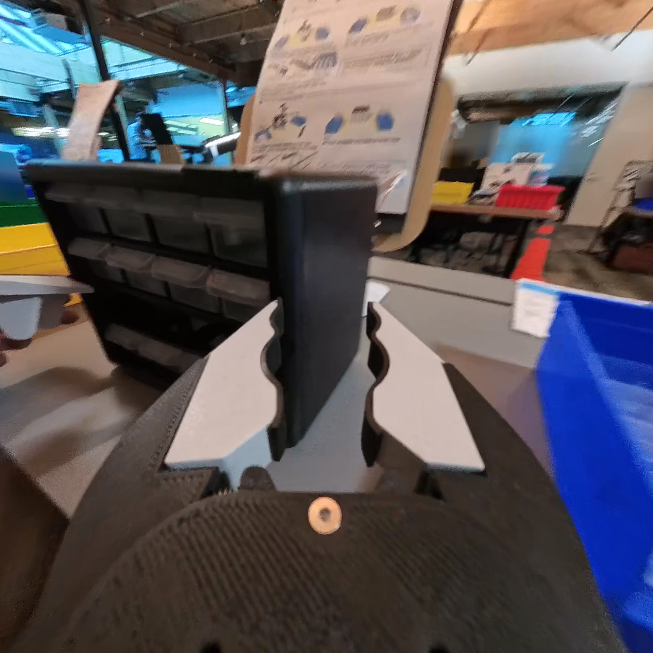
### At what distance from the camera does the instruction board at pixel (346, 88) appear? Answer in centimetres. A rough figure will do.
approx. 40cm

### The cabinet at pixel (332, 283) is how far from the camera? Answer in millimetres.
approx. 213mm

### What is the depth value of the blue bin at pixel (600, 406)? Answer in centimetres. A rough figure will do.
approx. 17cm

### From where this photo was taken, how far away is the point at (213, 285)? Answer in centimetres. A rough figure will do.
approx. 19cm

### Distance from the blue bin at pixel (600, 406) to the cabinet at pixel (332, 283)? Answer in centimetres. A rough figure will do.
approx. 19cm

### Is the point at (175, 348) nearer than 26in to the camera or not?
yes

